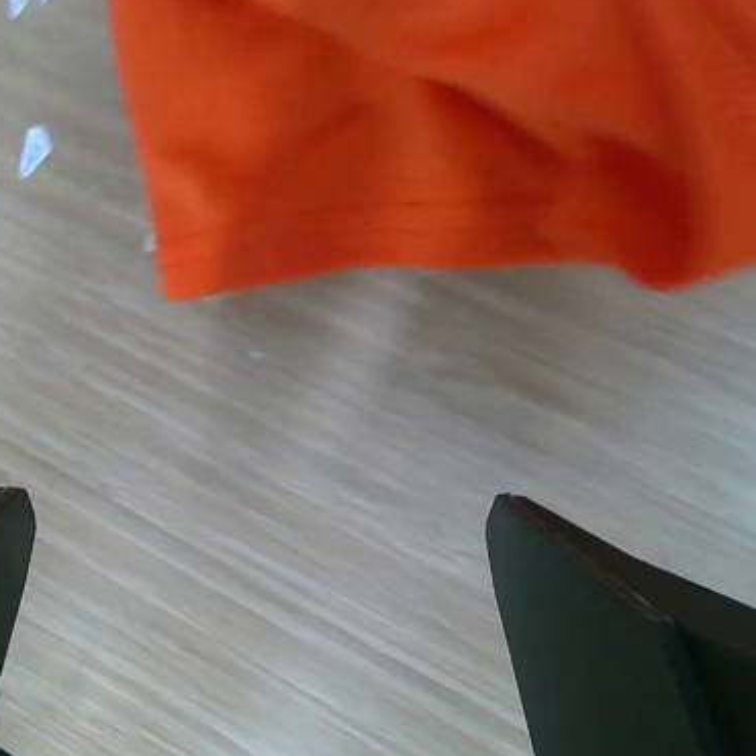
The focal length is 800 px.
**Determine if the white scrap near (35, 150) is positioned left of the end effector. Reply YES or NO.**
YES

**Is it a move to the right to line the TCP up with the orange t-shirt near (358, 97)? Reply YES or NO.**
YES

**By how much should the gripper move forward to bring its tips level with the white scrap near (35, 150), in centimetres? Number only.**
13.2

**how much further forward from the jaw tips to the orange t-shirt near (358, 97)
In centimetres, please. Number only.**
10.5

